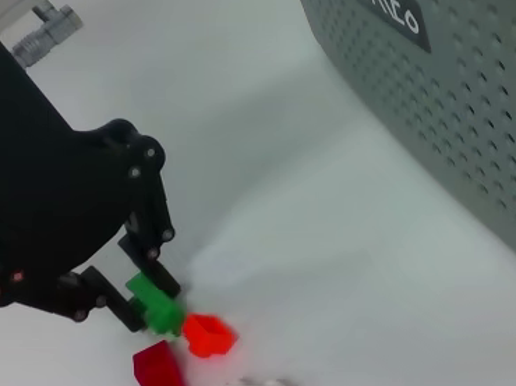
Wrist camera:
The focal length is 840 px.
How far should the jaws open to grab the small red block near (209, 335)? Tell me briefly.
Around 21 millimetres, I'd say.

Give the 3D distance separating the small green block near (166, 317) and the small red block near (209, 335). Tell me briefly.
~25 millimetres

